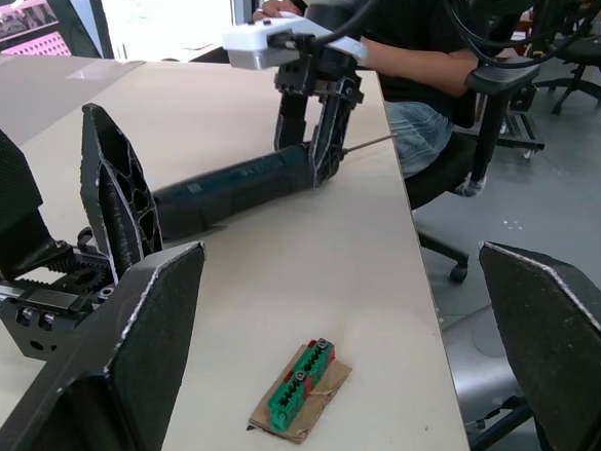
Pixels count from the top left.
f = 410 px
**Quick one: depth of the point at (185, 350) in inches? Just the number.**
3.5

**What's the z-distance of the point at (412, 378) from the camera in inches? Just the number.**
8.1

**How far would I have to move to get from the point at (185, 350) to the point at (241, 450) in a straight line in inches? Just the number.**
4.5

**The point at (466, 167) or the point at (324, 20): which one is nearer the camera?**
point at (324, 20)

